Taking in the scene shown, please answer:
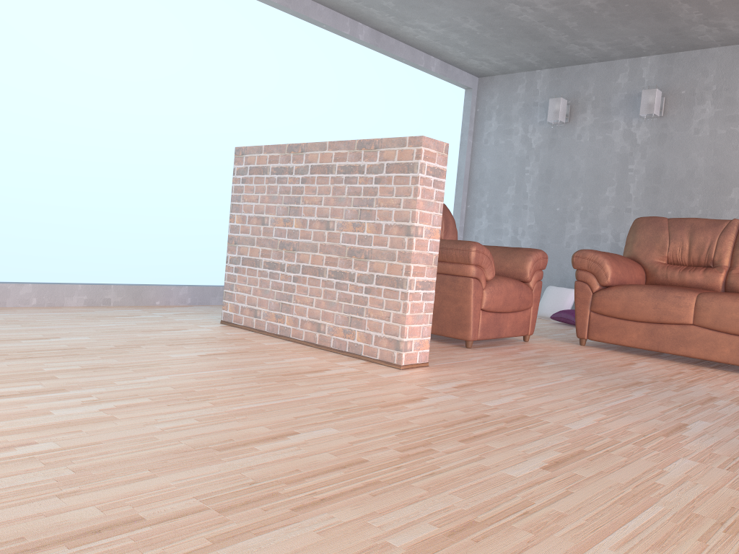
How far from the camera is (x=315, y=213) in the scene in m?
3.31

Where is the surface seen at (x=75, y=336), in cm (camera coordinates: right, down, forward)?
(-138, 28, 299)

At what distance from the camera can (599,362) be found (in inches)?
144

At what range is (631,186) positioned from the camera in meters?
5.84

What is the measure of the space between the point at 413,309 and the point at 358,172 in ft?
2.40

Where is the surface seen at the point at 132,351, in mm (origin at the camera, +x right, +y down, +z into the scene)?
(-1023, 322, 2762)

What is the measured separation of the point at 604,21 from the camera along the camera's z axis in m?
5.04

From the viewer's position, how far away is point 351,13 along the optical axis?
17.6ft

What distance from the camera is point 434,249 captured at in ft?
9.84

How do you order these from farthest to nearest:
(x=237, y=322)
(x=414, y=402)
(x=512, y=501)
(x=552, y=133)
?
(x=552, y=133), (x=237, y=322), (x=414, y=402), (x=512, y=501)

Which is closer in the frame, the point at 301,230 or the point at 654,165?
the point at 301,230

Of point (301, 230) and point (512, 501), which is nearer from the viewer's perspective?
point (512, 501)

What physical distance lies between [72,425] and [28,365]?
78 cm

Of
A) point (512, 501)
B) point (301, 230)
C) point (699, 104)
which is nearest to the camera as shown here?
point (512, 501)

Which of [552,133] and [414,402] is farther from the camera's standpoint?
[552,133]

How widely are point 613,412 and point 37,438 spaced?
1.95 meters

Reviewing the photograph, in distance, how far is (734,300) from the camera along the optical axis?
3710mm

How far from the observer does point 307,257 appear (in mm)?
3344

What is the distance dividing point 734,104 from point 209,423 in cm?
524

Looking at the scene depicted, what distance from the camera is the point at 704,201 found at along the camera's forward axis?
5424mm

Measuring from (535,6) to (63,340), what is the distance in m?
4.05

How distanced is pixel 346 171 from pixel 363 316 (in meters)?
0.72

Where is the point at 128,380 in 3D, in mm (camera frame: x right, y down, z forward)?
(-846, 364, 2251)
